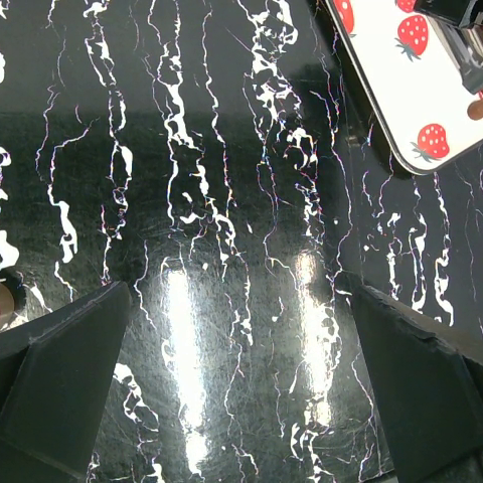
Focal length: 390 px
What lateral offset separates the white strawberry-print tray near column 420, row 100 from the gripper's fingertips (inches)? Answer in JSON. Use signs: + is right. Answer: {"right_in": 8.4}
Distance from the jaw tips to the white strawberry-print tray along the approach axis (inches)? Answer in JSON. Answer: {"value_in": 14.5}
